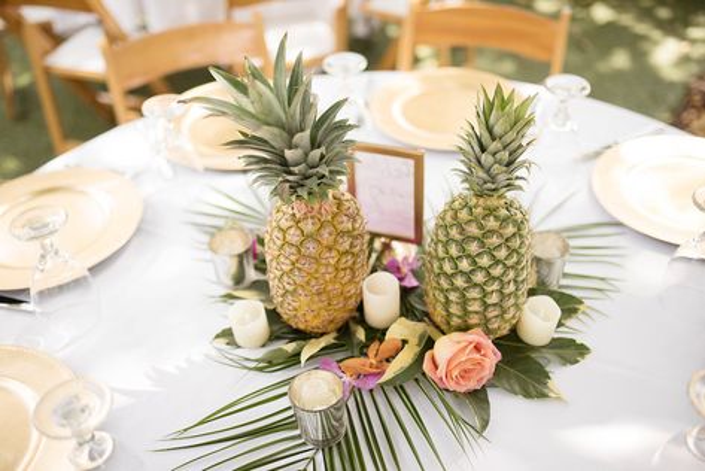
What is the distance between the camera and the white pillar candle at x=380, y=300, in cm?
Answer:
approximately 105.2 centimeters
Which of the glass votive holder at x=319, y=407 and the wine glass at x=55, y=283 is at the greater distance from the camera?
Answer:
the wine glass
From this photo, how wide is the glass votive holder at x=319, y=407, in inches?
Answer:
approximately 2.0 inches
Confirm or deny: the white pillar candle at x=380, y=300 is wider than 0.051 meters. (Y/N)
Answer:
N
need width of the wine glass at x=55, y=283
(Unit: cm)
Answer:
approximately 6.9 centimeters
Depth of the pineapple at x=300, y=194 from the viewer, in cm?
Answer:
approximately 97.2 centimeters
